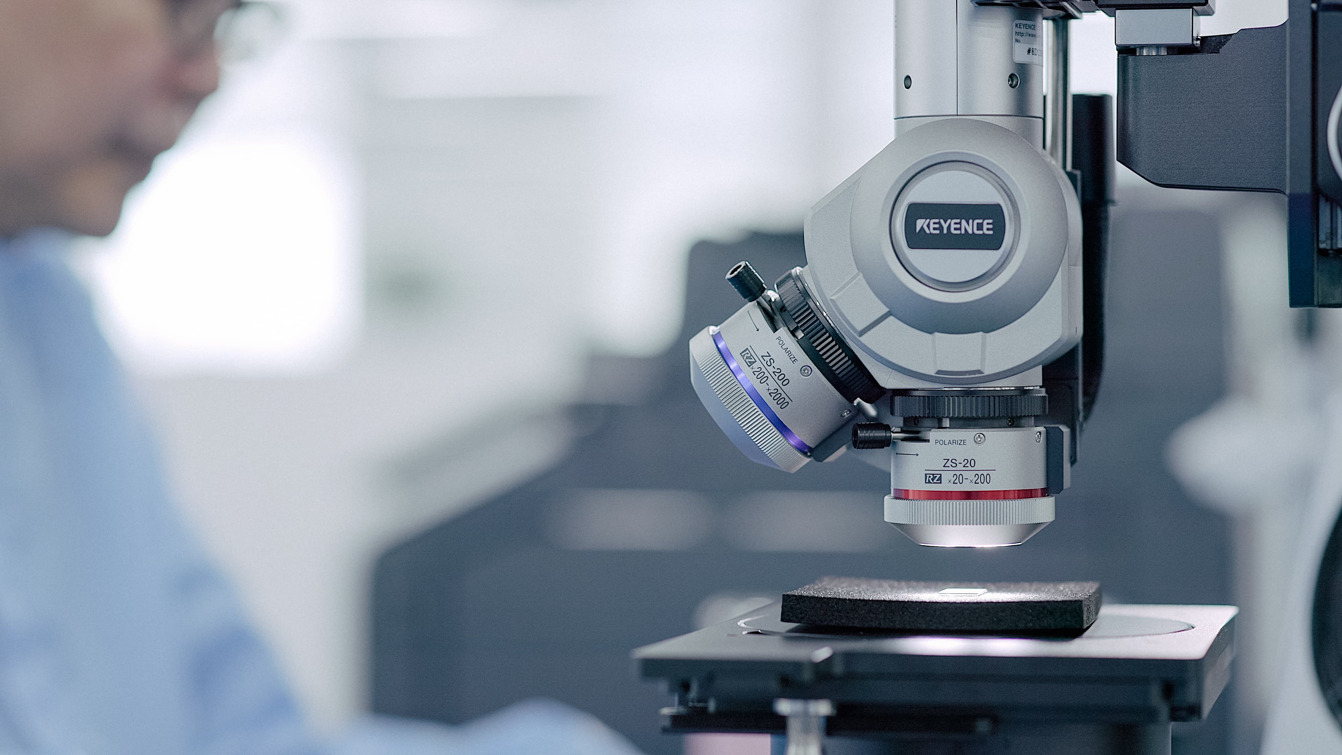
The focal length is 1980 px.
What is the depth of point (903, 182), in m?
0.58
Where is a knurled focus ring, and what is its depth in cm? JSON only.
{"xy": [971, 404], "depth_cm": 58.6}
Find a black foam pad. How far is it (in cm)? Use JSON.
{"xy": [946, 606], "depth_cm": 59.9}
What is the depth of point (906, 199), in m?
0.58
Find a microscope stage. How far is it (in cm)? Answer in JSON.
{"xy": [945, 673], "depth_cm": 55.8}
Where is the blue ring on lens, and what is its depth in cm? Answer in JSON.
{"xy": [757, 395], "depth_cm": 60.0}
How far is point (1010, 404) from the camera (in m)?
0.59
